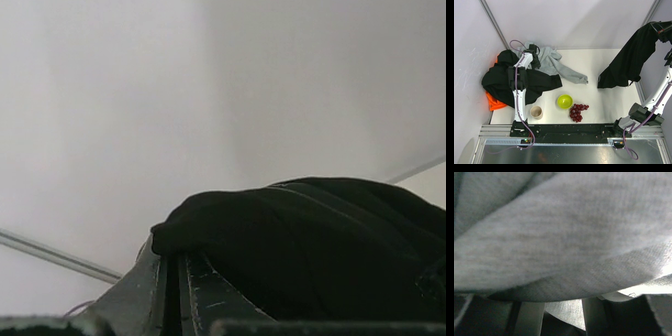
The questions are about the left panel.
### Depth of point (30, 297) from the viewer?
1.02 m

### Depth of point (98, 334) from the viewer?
0.04 m

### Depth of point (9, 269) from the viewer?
1.01 m

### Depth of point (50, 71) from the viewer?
0.60 m

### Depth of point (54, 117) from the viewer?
0.67 m

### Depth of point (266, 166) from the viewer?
0.76 m

